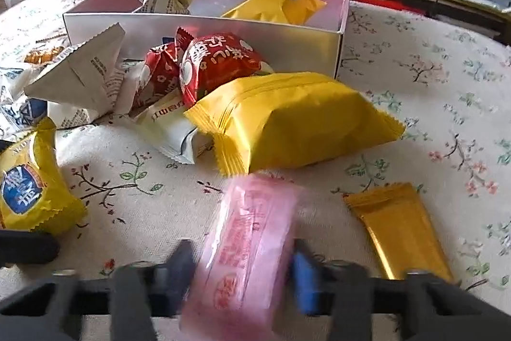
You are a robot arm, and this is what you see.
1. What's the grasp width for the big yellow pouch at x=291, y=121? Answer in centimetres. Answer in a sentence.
The estimated width of the big yellow pouch at x=291, y=121 is 5.2 cm.
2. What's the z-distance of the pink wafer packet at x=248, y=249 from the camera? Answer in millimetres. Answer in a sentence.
Along the camera's viewing axis, the pink wafer packet at x=248, y=249 is 128 mm out.
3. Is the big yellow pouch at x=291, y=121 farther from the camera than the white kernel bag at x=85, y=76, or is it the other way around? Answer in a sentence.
In this photo, of the big yellow pouch at x=291, y=121 and the white kernel bag at x=85, y=76, the more distant one is the white kernel bag.
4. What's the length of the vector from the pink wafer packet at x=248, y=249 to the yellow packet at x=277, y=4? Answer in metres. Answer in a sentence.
The straight-line distance between the pink wafer packet at x=248, y=249 and the yellow packet at x=277, y=4 is 0.220 m.
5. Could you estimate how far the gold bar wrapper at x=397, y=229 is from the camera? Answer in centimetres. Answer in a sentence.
Measured from the camera, the gold bar wrapper at x=397, y=229 is 16.6 cm away.
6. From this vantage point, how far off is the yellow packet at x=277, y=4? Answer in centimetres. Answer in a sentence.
From the viewpoint of this photo, the yellow packet at x=277, y=4 is 27.2 cm away.
